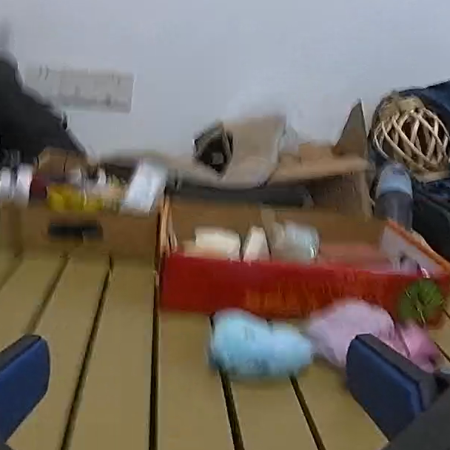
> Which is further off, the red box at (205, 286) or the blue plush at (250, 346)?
The red box, by depth.
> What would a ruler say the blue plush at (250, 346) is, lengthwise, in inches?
Estimated 3.4 in.
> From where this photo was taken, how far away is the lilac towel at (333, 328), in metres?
The depth is 0.490 m.
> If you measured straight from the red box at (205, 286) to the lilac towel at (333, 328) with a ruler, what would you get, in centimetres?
I get 14.0 cm.
